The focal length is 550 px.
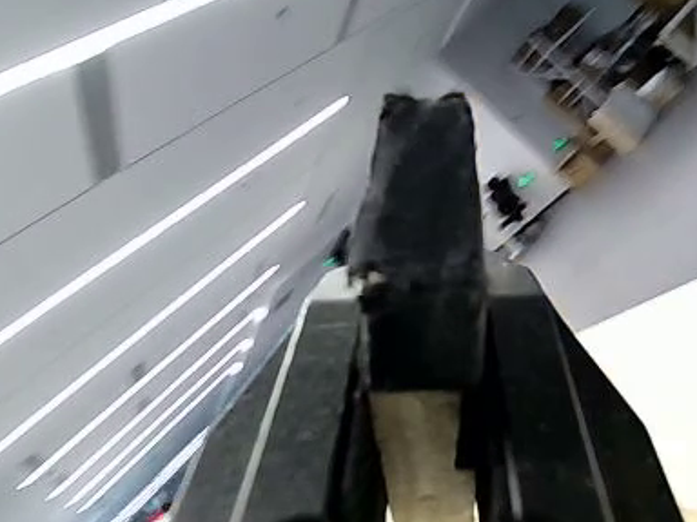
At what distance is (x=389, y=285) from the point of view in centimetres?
6.1

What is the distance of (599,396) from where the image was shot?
0.061 m

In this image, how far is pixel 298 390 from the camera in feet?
0.213

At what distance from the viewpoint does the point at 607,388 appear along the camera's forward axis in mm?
62

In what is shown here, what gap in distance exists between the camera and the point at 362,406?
0.224ft

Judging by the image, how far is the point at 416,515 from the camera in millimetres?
81

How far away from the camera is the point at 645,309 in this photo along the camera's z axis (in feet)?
1.921

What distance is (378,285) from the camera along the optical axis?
2.42 inches

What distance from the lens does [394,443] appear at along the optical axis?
7.1cm
